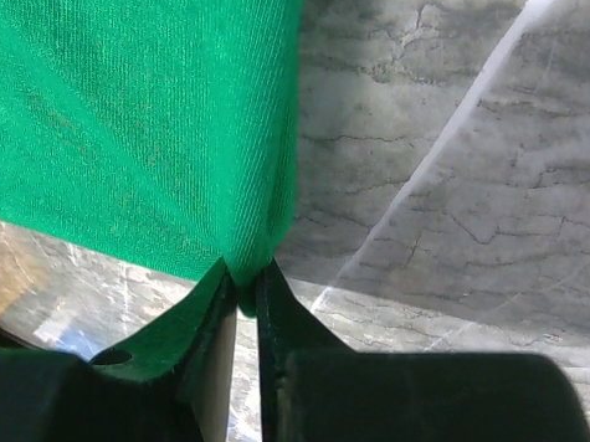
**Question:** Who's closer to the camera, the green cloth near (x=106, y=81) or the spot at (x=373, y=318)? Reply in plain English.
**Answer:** For the green cloth near (x=106, y=81) versus the spot at (x=373, y=318), closer to the camera is the green cloth near (x=106, y=81).

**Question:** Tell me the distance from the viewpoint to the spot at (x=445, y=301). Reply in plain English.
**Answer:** The depth of the spot at (x=445, y=301) is 12.7 cm.

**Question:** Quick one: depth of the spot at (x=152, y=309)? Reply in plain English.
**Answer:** The depth of the spot at (x=152, y=309) is 22.6 cm.

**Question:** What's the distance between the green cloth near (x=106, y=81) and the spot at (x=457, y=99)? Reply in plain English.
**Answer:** The vector from the green cloth near (x=106, y=81) to the spot at (x=457, y=99) has a length of 7.7 cm.

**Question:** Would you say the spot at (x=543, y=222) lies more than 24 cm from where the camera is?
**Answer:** no

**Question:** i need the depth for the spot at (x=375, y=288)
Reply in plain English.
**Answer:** Looking through the camera, the spot at (x=375, y=288) is about 13.6 cm away.

